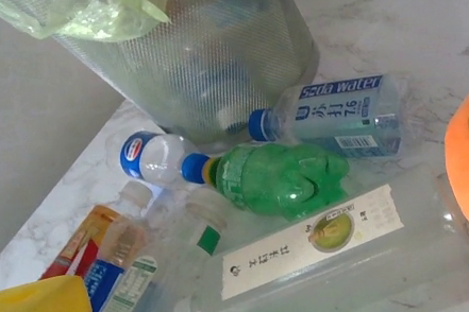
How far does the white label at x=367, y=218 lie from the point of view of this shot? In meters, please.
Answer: 0.248 meters.
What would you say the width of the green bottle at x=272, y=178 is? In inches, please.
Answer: 2.2 inches.
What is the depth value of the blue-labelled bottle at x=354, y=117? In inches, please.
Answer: 12.6 inches.
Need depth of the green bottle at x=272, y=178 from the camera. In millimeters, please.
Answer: 314 millimeters.
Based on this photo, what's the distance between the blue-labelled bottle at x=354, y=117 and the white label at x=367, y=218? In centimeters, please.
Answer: 9.5 centimeters.
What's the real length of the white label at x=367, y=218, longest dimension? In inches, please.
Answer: 4.7 inches.
